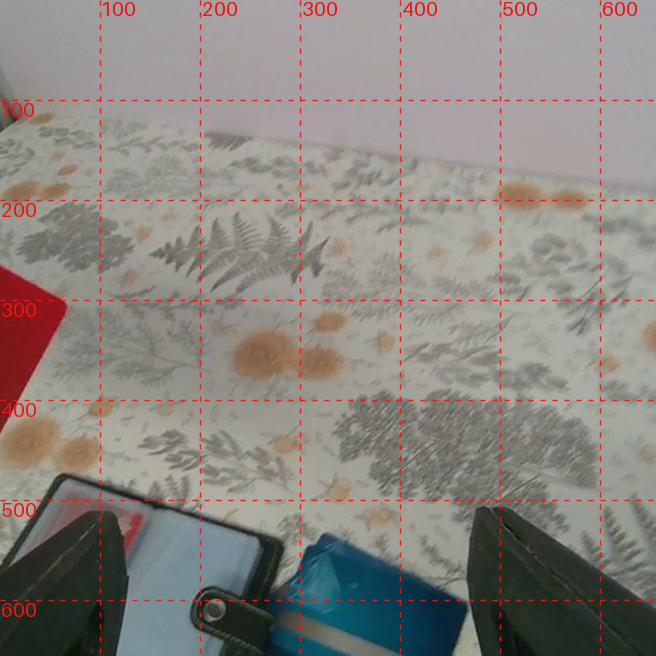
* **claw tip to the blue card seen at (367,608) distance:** 23cm
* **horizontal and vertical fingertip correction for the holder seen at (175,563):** Left by 7cm, down by 18cm
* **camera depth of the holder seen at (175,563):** 32cm
